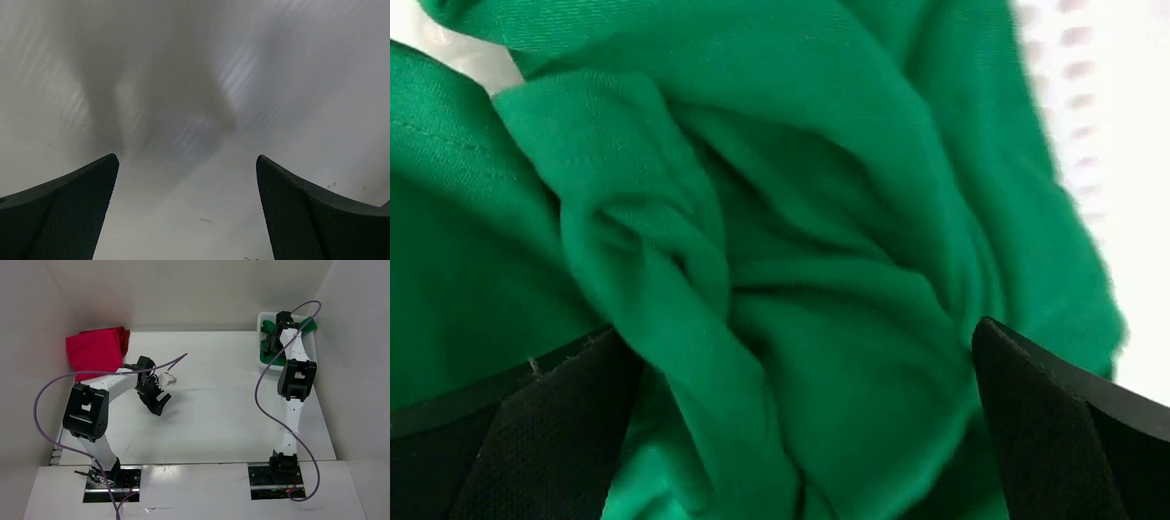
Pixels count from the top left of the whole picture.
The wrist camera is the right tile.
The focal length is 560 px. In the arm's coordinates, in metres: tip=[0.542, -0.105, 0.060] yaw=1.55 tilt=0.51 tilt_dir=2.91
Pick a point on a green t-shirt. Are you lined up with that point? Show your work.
Green t-shirt: at (789, 174)
Spot straight below the gripper: (807, 327)
Offset right in the picture ≈ -0.005 m
Offset up in the picture ≈ 0.042 m
Picture right, in the arm's axes = (cos(yaw), sin(yaw)) = (cos(1.55), sin(1.55)) = (0.021, 1.000)
Picture up, in the arm's axes = (-sin(yaw), cos(yaw)) = (-1.000, 0.021)
Move = offset right × picture right + offset up × picture up = -0.005 × (0.021, 1.000) + 0.042 × (-1.000, 0.021) = (-0.042, -0.004) m
New position = tip + move = (0.542, -0.105) + (-0.042, -0.004) = (0.500, -0.109) m
Length of the move = √((-0.042)² + (-0.004)²) = 0.042 m
Lined up (within 0.02 m)? 0.042 ≥ 0.02, so no
